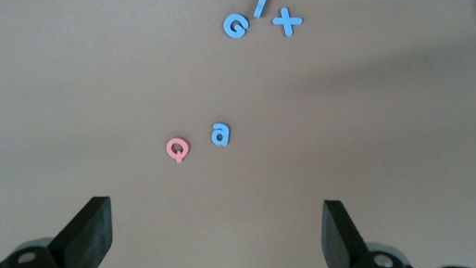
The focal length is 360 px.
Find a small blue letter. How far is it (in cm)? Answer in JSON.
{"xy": [221, 133], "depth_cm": 52.2}
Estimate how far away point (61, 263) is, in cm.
12.0
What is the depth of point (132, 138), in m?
0.541
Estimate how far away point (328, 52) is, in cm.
49.1
